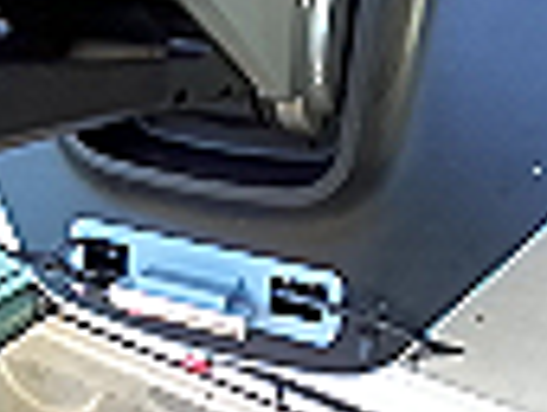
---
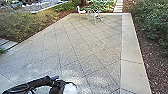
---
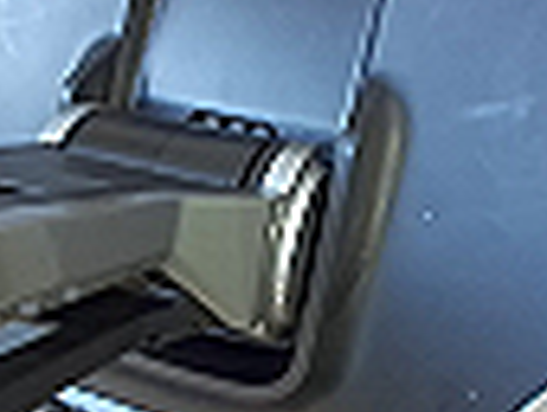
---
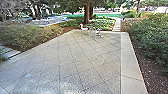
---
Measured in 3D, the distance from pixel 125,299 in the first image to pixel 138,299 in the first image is 12 millimeters.
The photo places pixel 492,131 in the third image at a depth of 363 millimeters.
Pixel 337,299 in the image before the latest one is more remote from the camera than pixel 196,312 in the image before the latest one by 93 millimeters.
